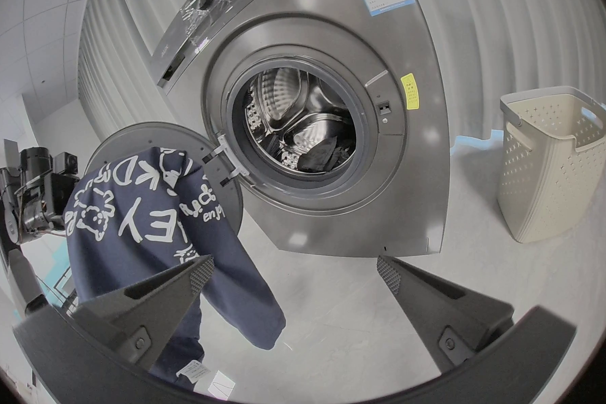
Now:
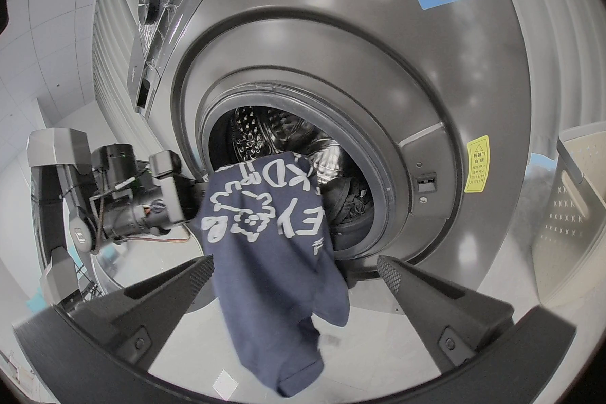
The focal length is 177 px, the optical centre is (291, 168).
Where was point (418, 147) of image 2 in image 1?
[376, 86]
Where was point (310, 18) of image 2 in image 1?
[318, 20]
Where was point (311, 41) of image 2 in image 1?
[317, 31]
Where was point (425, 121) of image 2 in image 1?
[377, 70]
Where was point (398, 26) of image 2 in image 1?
[360, 24]
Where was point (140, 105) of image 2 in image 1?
[165, 77]
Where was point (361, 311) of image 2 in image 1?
[354, 262]
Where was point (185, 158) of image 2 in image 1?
[205, 121]
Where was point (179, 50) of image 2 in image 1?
[225, 31]
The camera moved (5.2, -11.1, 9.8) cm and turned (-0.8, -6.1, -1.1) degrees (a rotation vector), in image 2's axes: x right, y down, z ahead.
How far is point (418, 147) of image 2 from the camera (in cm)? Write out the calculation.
Same point in image 1: (376, 86)
Lens distortion: too large to triangulate
Depth: about 12.9 cm
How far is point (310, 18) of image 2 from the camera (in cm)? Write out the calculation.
Same point in image 1: (318, 20)
Lens distortion: too large to triangulate
Depth: about 10.7 cm
